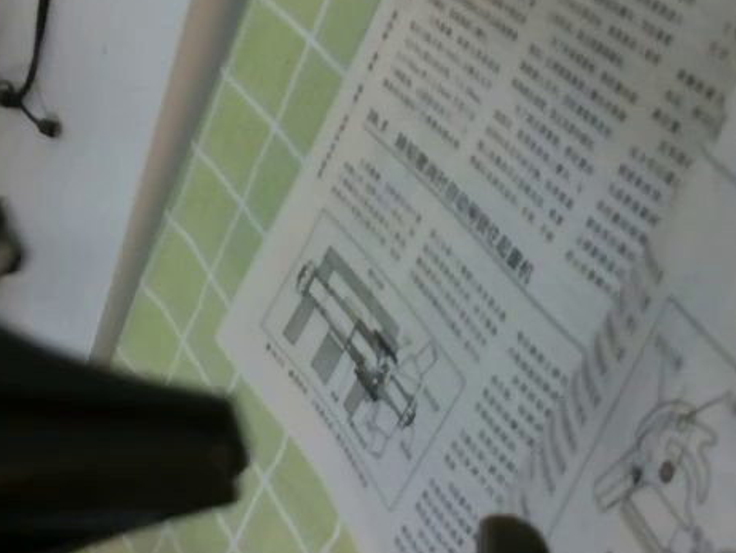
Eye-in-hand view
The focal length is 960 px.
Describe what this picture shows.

Printed pages with Chinese text and technical line drawings lie on a green surface with a white grid pattern, with a dark gripper part blurred in the foreground.

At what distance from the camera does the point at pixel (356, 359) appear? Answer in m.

I'd say 0.331 metres.

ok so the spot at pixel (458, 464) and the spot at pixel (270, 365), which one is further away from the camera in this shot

the spot at pixel (270, 365)

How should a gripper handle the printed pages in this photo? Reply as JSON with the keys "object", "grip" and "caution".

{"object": "printed pages", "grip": "pinch lightly near an edge", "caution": "move slowly to avoid creasing or tearing the paper"}

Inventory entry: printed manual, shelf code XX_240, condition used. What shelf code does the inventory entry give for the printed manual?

Shelf code XX_240

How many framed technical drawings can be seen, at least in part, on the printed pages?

Two framed drawings can be seen.

